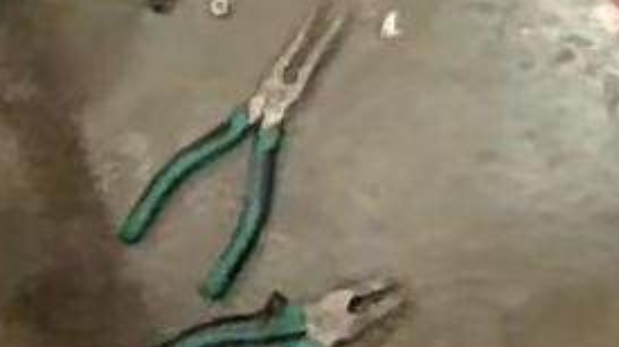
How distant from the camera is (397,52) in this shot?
0.93 meters

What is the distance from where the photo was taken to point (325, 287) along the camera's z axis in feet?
2.96

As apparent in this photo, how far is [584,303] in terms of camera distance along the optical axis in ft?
3.04

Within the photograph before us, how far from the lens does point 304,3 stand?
93.6 cm

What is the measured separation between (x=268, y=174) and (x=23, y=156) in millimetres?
162

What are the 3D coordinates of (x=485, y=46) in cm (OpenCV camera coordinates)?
(10.8, -7.9, 92.9)

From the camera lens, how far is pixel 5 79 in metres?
0.94

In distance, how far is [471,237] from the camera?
0.93 meters

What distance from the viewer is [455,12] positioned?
928 millimetres

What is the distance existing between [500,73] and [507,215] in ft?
0.29

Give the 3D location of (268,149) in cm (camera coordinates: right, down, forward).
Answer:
(-2.5, -1.5, 90.8)

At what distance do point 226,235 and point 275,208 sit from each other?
0.118ft

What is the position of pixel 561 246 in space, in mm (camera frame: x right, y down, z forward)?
(154, 45, 925)

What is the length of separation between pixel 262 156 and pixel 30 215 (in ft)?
0.52

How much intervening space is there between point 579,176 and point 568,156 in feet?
0.05

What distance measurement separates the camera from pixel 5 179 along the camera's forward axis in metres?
0.94

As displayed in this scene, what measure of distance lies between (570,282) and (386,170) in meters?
0.13

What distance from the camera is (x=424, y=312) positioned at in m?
0.91
